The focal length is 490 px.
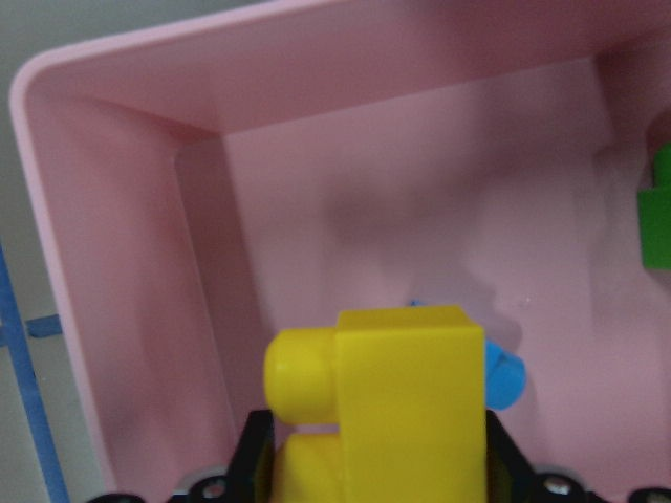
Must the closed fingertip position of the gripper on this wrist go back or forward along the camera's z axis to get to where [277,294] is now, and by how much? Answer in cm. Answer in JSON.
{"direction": "forward", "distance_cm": 8.0}

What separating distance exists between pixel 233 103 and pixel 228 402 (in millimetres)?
145

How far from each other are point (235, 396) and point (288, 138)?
131 millimetres

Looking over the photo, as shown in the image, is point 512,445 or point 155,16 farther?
point 155,16

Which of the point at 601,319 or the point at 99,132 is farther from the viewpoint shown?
the point at 601,319

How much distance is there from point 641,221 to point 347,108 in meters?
0.15

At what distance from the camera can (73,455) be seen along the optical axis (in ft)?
0.82

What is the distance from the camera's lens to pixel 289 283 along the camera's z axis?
0.24 metres

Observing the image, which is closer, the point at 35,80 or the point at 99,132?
the point at 35,80

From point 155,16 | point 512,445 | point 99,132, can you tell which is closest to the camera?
point 512,445

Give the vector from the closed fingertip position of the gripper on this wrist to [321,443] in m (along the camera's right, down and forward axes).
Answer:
(-0.017, -0.003, -0.020)

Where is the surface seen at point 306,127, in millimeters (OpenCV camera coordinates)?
(-15, -61, 235)

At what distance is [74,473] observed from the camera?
251 mm

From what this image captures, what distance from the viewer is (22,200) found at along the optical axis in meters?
0.24

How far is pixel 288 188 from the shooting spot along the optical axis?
0.775 ft

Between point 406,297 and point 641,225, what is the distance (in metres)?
0.12

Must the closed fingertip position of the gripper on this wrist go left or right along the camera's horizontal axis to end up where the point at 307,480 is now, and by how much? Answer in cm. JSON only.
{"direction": "left", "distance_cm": 2.1}

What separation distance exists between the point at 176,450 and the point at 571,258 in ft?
0.65

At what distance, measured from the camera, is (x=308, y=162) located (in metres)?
0.23

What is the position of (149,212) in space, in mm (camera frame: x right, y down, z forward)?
(-79, -17, 203)

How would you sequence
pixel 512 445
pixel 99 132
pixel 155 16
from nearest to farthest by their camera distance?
pixel 512 445
pixel 99 132
pixel 155 16

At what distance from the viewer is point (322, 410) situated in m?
0.14

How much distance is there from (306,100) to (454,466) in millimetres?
154

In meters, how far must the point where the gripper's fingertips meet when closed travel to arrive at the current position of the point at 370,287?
0.09

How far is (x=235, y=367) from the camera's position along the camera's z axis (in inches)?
9.56

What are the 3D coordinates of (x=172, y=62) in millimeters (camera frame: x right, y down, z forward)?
(-50, -58, 148)

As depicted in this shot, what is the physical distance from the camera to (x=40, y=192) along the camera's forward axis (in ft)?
0.45
